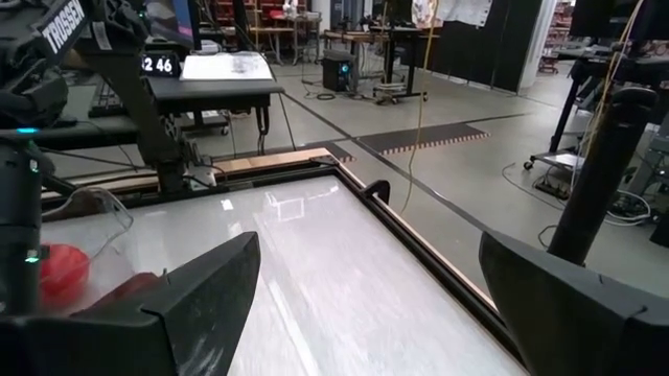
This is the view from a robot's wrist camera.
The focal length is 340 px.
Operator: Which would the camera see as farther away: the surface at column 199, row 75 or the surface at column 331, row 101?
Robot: surface at column 331, row 101
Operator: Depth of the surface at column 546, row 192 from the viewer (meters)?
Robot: 2.69
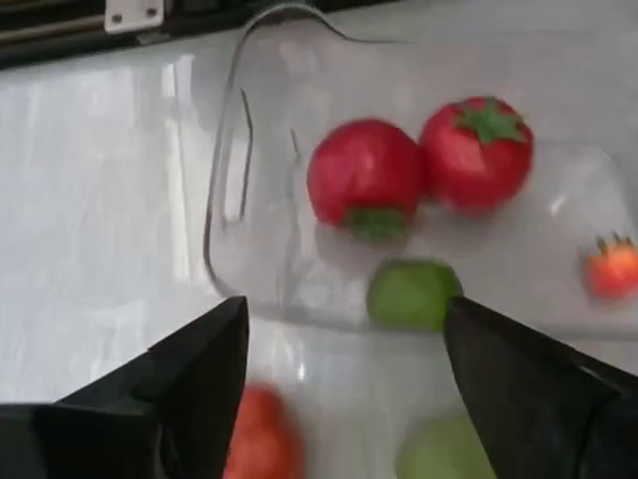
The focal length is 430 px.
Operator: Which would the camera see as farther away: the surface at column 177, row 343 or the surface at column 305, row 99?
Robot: surface at column 305, row 99
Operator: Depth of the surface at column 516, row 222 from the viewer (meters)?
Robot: 0.28
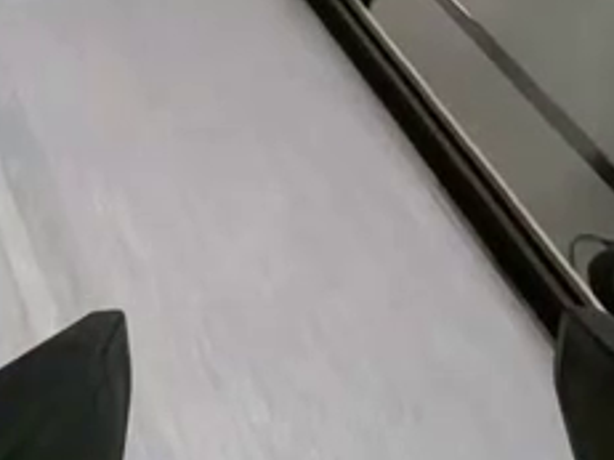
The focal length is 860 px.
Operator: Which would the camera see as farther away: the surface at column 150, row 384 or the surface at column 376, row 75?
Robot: surface at column 376, row 75
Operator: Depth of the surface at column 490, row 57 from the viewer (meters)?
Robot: 2.37
